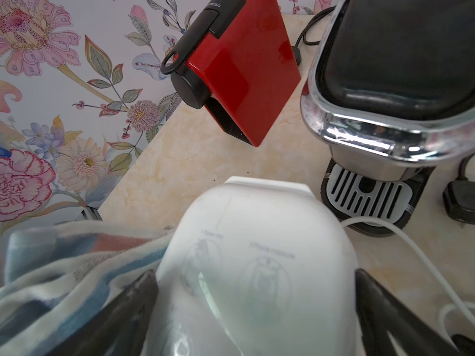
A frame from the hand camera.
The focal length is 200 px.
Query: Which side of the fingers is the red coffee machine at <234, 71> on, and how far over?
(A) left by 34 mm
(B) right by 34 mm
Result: (A) left by 34 mm
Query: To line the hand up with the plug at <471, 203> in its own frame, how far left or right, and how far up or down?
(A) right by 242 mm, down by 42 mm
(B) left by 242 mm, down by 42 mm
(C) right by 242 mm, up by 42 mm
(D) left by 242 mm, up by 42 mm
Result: (A) right by 242 mm, down by 42 mm
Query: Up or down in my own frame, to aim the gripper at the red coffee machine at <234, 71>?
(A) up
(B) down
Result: (A) up
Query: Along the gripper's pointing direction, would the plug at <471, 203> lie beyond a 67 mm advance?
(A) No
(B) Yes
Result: (B) Yes
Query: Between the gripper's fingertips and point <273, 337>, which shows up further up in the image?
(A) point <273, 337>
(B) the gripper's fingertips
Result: (B) the gripper's fingertips
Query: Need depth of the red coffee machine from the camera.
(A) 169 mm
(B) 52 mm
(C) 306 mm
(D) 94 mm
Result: (C) 306 mm
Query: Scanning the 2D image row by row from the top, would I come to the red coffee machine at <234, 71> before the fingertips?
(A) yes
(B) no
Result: (A) yes
